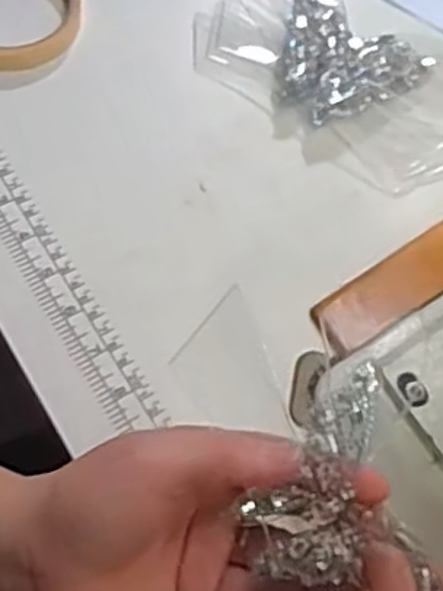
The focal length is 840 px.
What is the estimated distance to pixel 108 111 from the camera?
1.642 ft

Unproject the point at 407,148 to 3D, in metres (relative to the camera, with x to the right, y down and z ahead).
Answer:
(0.114, -0.091, 0.513)

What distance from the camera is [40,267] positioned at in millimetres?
453

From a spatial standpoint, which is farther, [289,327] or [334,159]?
[334,159]

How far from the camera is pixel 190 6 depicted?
0.531 metres

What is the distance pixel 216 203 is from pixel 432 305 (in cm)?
13.4

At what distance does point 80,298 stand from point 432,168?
0.226 metres

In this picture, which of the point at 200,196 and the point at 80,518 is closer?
the point at 80,518

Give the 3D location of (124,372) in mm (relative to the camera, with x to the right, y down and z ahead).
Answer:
(-50, 39, 437)

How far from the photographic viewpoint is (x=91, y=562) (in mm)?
317

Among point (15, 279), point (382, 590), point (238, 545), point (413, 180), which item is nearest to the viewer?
point (382, 590)

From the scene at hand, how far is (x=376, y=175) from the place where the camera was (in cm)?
50.5

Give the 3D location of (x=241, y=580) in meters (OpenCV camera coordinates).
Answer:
(0.008, 0.111, 0.343)

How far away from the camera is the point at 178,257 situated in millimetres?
467

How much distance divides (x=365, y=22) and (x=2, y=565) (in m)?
0.404

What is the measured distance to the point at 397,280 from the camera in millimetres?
467

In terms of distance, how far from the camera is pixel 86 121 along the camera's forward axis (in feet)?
1.625

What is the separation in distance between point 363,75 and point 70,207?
190 mm

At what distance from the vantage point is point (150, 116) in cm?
50.3

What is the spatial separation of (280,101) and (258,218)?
0.081 meters

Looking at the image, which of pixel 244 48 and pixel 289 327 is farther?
pixel 244 48

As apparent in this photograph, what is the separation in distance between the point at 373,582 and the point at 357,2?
39.9 cm

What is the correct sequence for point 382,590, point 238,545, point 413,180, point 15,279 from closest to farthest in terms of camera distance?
point 382,590
point 238,545
point 15,279
point 413,180
